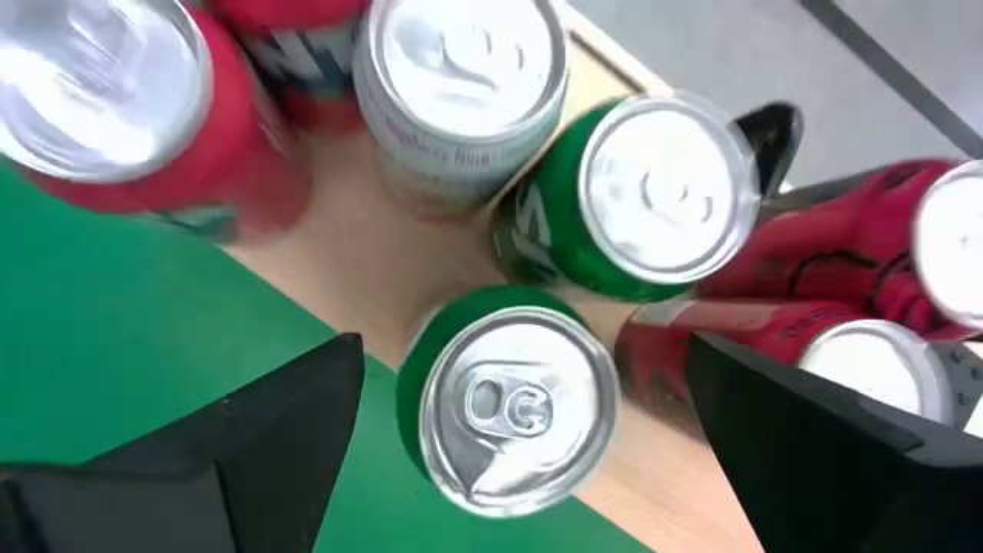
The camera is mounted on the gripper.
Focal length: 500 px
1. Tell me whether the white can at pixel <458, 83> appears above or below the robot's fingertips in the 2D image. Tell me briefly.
The white can at pixel <458, 83> appears above the robot's fingertips in the 2D image.
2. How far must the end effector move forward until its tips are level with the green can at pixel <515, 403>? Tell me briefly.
Around 0.6 in forward.
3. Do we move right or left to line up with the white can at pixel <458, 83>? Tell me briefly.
For the white can at pixel <458, 83>, it's left.
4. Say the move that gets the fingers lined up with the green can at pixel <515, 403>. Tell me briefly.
Adjust 0.1 in to the left and 0.9 in down.
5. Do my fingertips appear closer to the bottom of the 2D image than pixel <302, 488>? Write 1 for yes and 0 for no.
0.
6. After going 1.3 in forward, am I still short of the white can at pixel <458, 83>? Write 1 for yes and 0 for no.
1
